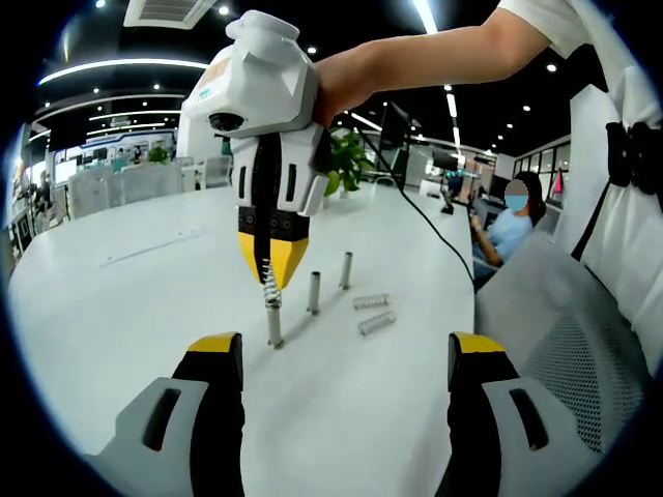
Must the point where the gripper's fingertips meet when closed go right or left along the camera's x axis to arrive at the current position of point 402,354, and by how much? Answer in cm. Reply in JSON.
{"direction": "right", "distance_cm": 6.7}

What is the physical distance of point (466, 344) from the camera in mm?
88

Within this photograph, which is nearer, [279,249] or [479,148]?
[279,249]

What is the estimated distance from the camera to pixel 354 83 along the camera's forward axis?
133 mm

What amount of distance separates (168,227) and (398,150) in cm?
188.4

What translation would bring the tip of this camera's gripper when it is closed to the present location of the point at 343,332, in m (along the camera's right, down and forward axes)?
(0.000, 0.049, 0.128)

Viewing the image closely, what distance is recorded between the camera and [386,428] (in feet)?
0.43

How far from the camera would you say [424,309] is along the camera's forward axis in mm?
302

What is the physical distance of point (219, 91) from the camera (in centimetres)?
7.6

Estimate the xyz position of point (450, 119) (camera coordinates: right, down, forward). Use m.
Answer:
(2.767, -3.086, 4.392)

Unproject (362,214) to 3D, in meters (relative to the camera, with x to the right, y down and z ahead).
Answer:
(0.079, -0.099, 0.787)

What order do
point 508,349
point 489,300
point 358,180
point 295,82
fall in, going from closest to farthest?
point 295,82, point 508,349, point 489,300, point 358,180

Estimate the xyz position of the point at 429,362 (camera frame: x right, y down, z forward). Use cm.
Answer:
(10.0, 13.6, 20.5)

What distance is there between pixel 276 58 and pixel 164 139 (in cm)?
686.6

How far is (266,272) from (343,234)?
0.40 meters

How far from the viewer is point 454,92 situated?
3153 millimetres

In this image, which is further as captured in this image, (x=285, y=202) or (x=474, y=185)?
(x=474, y=185)

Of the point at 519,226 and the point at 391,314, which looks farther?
the point at 519,226

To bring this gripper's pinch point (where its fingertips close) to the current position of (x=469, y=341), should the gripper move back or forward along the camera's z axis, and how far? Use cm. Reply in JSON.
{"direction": "back", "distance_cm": 2.6}

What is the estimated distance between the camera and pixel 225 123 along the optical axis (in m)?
0.10

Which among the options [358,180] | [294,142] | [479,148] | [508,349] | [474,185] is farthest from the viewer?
[479,148]

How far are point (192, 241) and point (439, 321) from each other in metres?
0.50

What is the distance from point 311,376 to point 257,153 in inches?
7.93

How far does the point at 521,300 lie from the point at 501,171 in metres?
6.59

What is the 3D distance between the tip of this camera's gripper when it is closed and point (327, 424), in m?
0.09

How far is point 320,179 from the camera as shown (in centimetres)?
14.3

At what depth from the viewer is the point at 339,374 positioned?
0.19 metres
